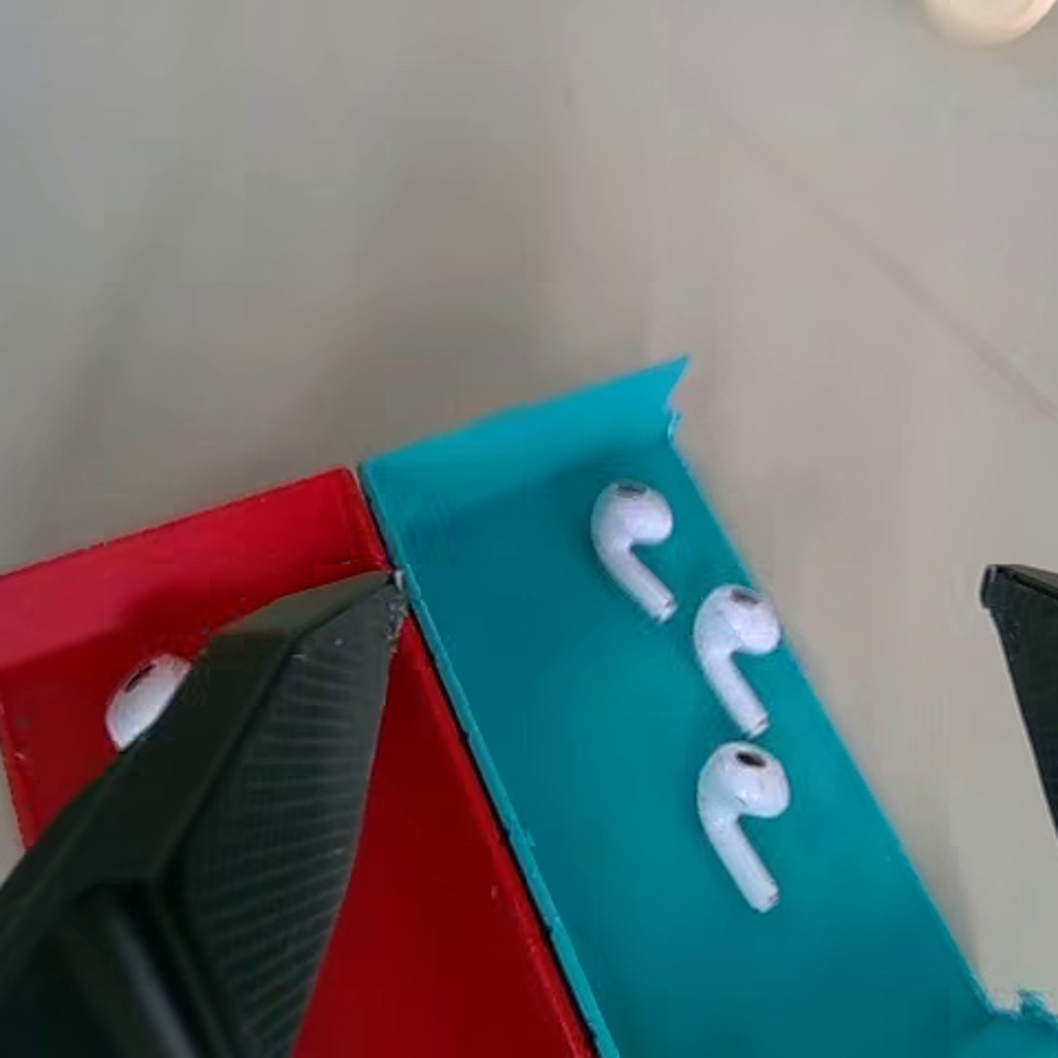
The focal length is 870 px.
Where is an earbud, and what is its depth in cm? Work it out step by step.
Position in the image: (631, 512)
Edge pixels: (629, 481), (635, 597)
Size in pixels = √((635 − 629)² + (597 − 481)²) = 116 px
Real size ≈ 2.8 cm
Distance = focal length × real size / size in pixels = 870 × 2.8 / 116 = 21.0 cm
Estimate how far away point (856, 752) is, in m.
0.200
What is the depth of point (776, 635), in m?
0.203
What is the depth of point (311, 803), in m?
0.074
